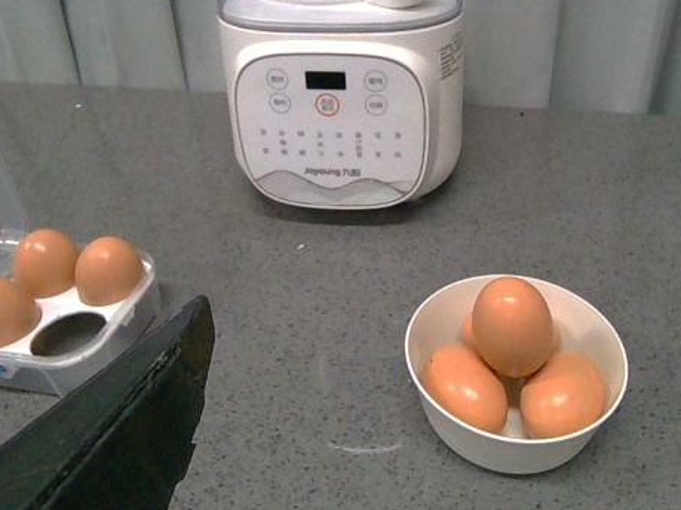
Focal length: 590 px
Would a 9 cm slot accommodate the egg near 511,325 widthwise? Answer yes or no.
Answer:
yes
